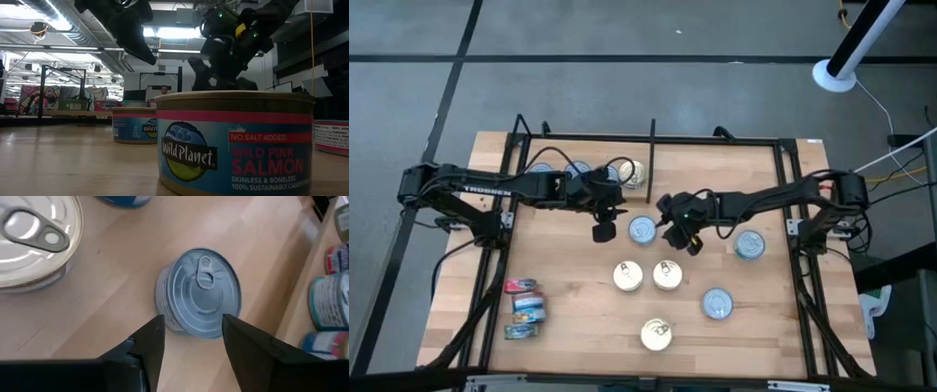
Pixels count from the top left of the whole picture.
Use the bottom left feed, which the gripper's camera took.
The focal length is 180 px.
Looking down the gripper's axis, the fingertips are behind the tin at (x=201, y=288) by 61 millimeters.
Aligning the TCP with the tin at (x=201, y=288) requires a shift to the right.
